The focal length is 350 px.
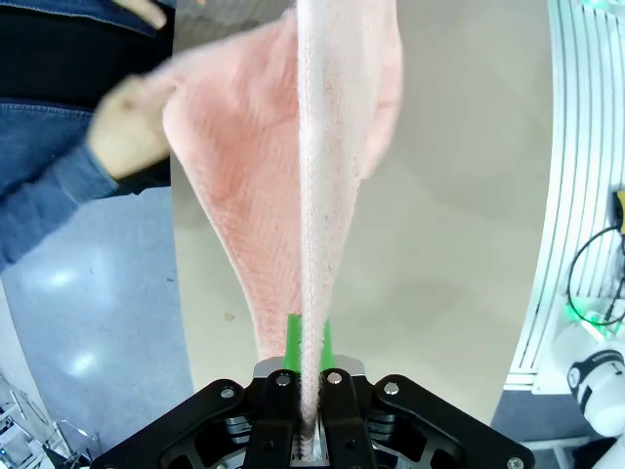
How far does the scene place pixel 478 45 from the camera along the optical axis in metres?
0.406

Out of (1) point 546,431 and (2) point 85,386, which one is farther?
(2) point 85,386

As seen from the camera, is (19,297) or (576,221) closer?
(576,221)

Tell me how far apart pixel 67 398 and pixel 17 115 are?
3.099 metres

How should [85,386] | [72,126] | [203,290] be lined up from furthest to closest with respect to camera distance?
[85,386] > [203,290] > [72,126]

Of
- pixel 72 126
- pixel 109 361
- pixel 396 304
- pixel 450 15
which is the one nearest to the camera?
pixel 72 126

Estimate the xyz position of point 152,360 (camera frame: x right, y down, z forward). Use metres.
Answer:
(-0.951, 0.719, 1.905)

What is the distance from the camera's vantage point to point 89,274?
1.876 meters

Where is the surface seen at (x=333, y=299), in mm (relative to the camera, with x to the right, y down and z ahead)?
(35, 93, 551)

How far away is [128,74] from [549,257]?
0.793 metres

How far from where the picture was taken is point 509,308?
1.597ft

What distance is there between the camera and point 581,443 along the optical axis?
1.412 meters

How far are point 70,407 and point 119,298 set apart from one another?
160.3 centimetres

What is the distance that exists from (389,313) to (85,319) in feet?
7.296

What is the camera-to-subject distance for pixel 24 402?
2483 millimetres

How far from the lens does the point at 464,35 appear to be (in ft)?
1.335

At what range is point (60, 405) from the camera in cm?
241.9

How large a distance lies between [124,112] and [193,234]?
0.262 metres

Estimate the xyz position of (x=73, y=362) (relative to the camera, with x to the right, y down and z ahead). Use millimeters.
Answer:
(-1802, 923, 2159)

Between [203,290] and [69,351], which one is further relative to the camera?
[69,351]

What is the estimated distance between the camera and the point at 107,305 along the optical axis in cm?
189.6

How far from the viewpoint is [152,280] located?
174.7 cm

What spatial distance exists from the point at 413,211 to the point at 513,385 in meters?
0.502
